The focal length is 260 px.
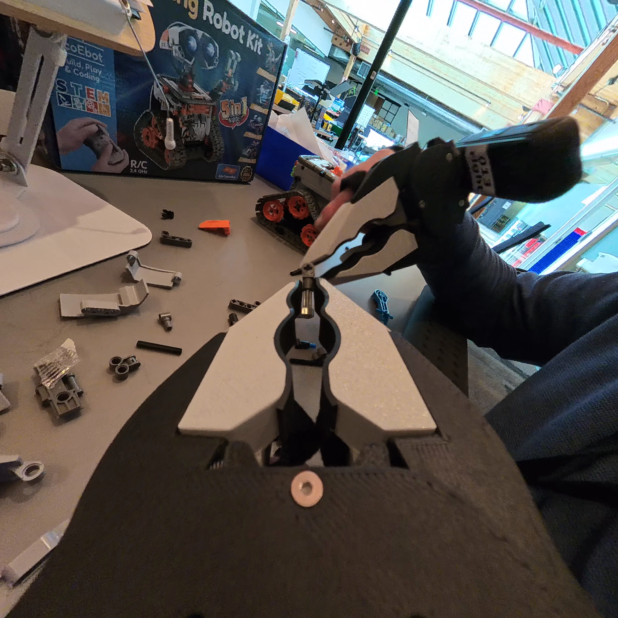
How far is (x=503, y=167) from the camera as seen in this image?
0.17 m

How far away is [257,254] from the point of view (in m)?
0.36

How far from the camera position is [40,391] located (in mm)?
145

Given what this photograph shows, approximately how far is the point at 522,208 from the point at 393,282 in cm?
585.2

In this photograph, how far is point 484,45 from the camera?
15.396 ft

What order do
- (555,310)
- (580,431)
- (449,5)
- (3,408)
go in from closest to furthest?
(3,408) < (580,431) < (555,310) < (449,5)

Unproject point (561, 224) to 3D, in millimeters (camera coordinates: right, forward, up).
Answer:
(4006, 4109, 1344)

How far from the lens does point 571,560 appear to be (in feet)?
0.55

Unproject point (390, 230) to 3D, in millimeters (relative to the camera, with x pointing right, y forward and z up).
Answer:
(70, 220, 66)

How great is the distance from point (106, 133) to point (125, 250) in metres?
0.18

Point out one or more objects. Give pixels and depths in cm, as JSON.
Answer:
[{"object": "robot kit box", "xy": [160, 100], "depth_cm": 33.3}, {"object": "dark sleeve", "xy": [535, 317], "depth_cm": 34.2}, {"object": "grey table", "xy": [207, 267], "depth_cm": 29.4}, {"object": "orange wedge", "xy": [215, 226], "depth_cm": 34.5}, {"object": "tracked model", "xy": [291, 214], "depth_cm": 44.7}, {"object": "blue bin", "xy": [281, 157], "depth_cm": 56.7}]

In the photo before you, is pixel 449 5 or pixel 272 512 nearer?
pixel 272 512

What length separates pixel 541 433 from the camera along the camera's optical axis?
22.6 cm

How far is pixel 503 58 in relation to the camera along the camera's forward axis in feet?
15.26

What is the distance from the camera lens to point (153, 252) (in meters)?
0.28

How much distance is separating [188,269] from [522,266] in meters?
5.35

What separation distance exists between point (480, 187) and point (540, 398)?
8.22 inches

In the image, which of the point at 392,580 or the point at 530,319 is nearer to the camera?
the point at 392,580
